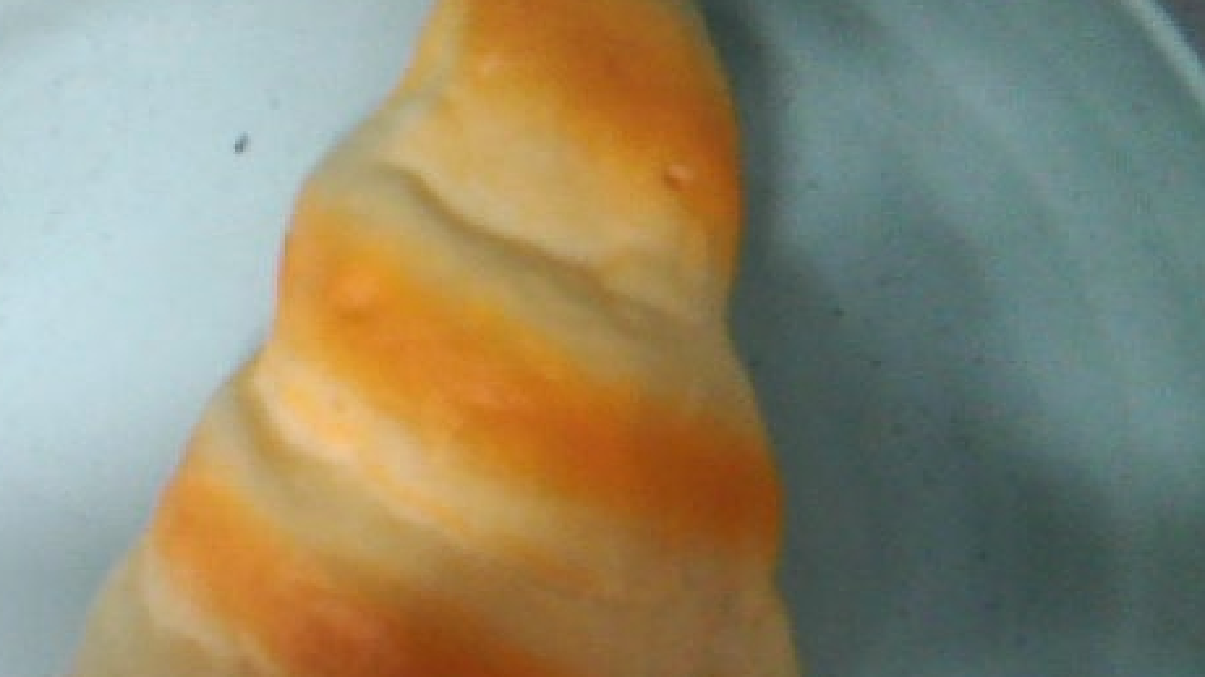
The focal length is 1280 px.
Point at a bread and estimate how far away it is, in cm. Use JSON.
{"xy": [453, 563], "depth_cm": 10.3}
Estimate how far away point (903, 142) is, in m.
0.129
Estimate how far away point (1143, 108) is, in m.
0.119
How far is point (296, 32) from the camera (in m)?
0.125
